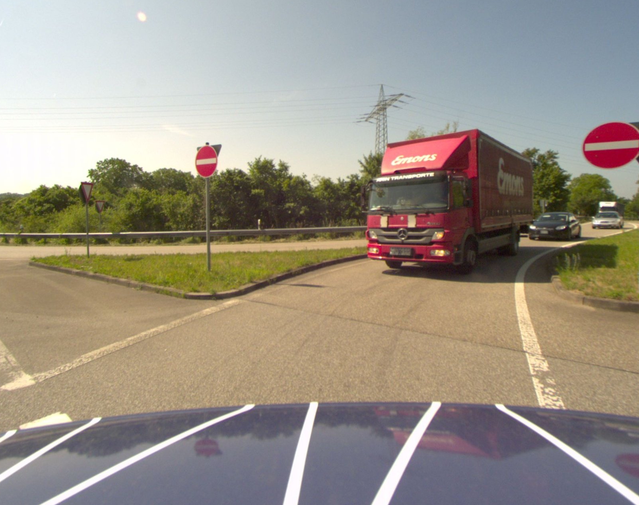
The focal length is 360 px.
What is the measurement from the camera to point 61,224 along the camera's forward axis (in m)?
37.8

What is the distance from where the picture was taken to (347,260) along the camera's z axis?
39.2 ft

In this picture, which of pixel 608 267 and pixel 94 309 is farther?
pixel 608 267

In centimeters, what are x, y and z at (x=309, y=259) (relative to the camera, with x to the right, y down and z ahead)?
(-32, 21, 1197)

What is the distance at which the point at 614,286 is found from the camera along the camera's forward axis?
7238mm

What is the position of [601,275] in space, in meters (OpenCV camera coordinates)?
(6.35, 0.49, 8.32)

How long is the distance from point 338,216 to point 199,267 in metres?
21.4

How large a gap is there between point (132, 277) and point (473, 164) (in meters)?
9.00

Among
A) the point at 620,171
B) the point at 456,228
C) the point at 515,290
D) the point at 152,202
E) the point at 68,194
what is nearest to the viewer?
the point at 620,171

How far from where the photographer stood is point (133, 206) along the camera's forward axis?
29.0 meters

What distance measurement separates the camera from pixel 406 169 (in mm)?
9119

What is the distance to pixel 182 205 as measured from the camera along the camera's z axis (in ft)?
87.7

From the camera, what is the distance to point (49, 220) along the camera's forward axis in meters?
44.1

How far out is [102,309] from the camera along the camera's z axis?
6603mm

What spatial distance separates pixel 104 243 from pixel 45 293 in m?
14.7

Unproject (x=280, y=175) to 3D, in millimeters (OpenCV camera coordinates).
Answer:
(-2873, -5709, 26342)

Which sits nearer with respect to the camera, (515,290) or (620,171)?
(620,171)

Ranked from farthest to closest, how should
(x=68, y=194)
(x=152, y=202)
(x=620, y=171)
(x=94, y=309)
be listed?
(x=68, y=194)
(x=152, y=202)
(x=94, y=309)
(x=620, y=171)

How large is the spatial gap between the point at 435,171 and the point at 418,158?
83 centimetres

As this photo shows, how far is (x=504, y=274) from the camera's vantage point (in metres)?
9.77

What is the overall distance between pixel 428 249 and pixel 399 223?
94 centimetres

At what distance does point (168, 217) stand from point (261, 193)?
32.7 ft

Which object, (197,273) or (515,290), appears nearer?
(515,290)
